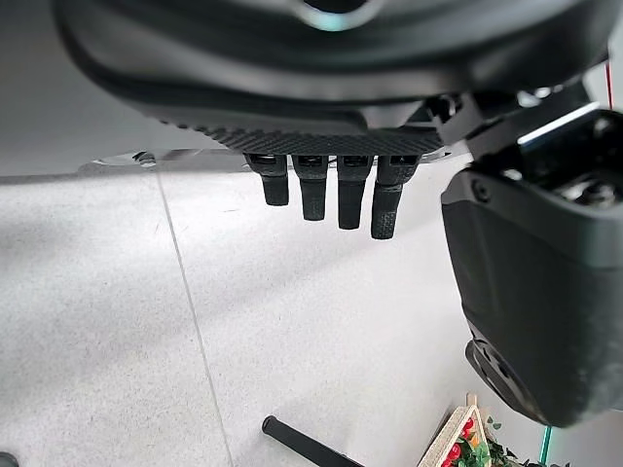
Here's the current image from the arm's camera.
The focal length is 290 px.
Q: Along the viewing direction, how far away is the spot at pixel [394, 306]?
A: Approx. 1.004 m
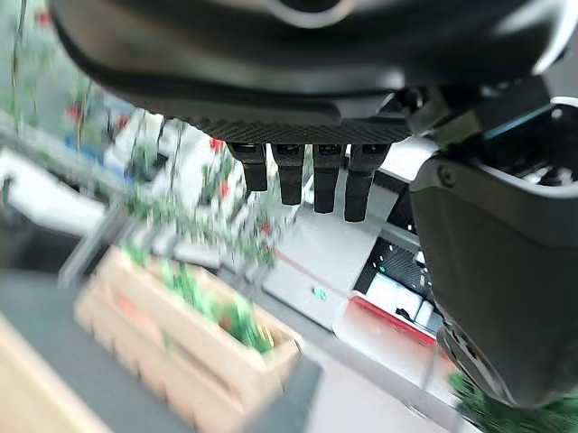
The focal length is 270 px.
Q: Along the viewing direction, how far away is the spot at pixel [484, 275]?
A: Approx. 0.062 m
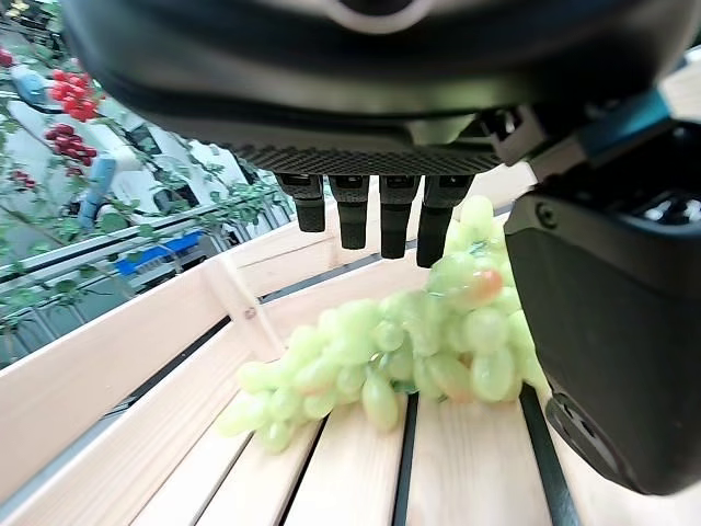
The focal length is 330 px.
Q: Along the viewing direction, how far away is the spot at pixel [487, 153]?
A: Approx. 0.072 m
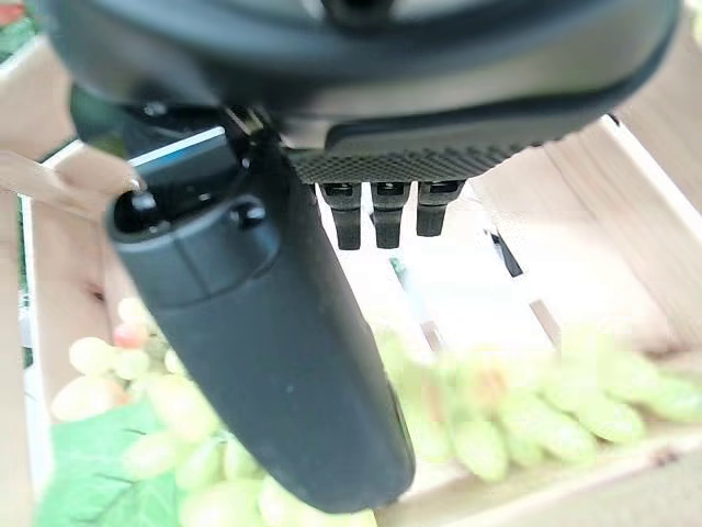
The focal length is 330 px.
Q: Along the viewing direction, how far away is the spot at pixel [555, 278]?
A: Approx. 0.236 m
